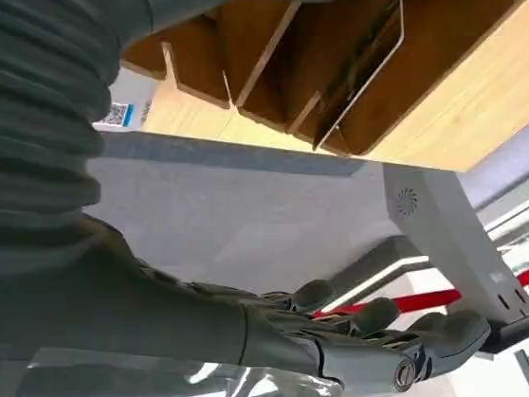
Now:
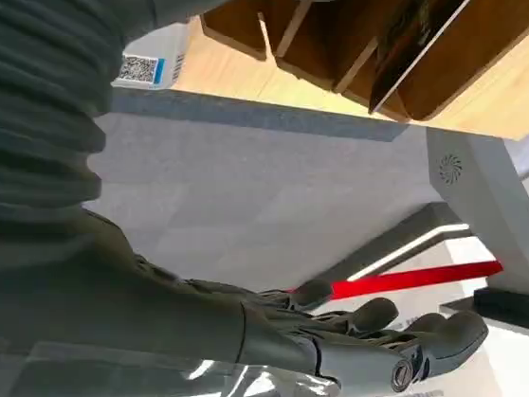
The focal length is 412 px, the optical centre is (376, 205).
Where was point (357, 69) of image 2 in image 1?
[306, 115]
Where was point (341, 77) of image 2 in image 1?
[292, 121]
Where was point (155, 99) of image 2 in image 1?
[110, 139]
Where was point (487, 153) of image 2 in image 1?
[441, 186]
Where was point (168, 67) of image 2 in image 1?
[136, 112]
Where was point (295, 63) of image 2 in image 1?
[253, 111]
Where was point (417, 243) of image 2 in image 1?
[381, 275]
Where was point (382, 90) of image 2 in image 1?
[324, 129]
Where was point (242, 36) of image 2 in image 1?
[208, 88]
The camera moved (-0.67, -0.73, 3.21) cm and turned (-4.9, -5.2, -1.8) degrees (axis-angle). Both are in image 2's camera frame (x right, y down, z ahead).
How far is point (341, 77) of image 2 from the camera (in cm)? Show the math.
Match in image 1: (292, 121)
Lens distortion: small
Without the rotation = (292, 121) rotated by (4.9, 5.2, 1.8) degrees = (332, 83)
Shift in x = 332 − 341 = -9 px, too small to triangulate
Depth by eye ≈ 15.2 cm
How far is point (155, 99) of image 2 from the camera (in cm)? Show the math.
Match in image 1: (110, 139)
Lens distortion: small
Without the rotation = (110, 139) rotated by (4.9, 5.2, 1.8) degrees = (159, 99)
Shift in x = 159 − 155 = 4 px, too small to triangulate
Depth by eye ≈ 148.3 cm
